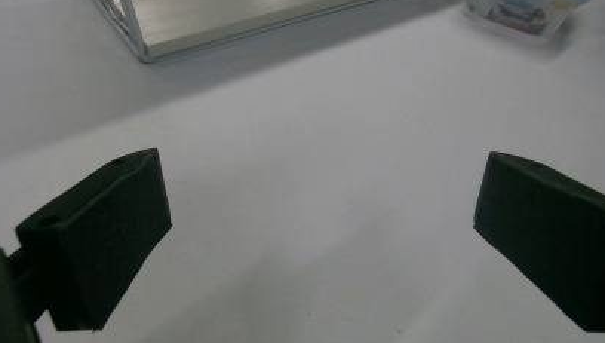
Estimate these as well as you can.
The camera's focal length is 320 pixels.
Prompt: Please tell me the depth of the point at (466, 85) as seen from the camera. [m] Number only.
Response: 0.242

Prompt: Camera distance of the box located at (527, 11)? [m] Number only.
Response: 0.286

Prompt: Which is farther from the spot the photo was taken from, the point at (223, 269) or the point at (242, 51)?
Response: point at (242, 51)

